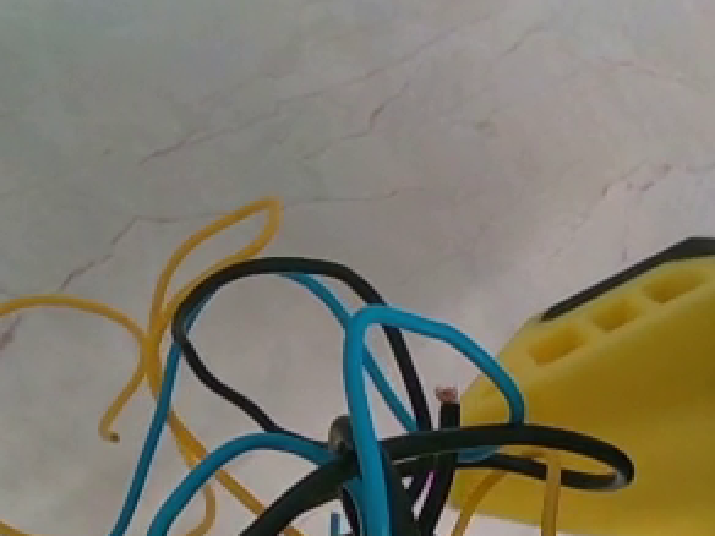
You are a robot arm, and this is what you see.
What's the z-distance of the spot at pixel (336,397) from the camera?
Options: 2.6 centimetres | 26.1 centimetres | 12.1 centimetres | 5.6 centimetres
26.1 centimetres
closer to camera: the spot at pixel (681,199) or the spot at pixel (108,390)?
Options: the spot at pixel (681,199) | the spot at pixel (108,390)
the spot at pixel (108,390)
depth from camera for the spot at pixel (123,270)
Options: 37.7 centimetres | 23.3 centimetres
23.3 centimetres
Let me check the distance from the spot at pixel (108,390) to the spot at pixel (35,172).
Options: 9.4 centimetres | 16.6 centimetres | 5.3 centimetres | 3.0 centimetres
5.3 centimetres
What's the 3D distance the spot at pixel (138,157) to the spot at pixel (336,397)?
Options: 3.8 centimetres | 8.1 centimetres | 17.0 centimetres
8.1 centimetres
depth from camera for the spot at pixel (295,238)
Options: 46.1 centimetres | 26.9 centimetres
26.9 centimetres
Determine whether the spot at pixel (35,172) is positioned at a distance of less than 14 centimetres from the camera.
Options: Yes | No
No
What's the range from the camera to the spot at pixel (138,157)?
Options: 11.4 centimetres | 24.6 centimetres
24.6 centimetres
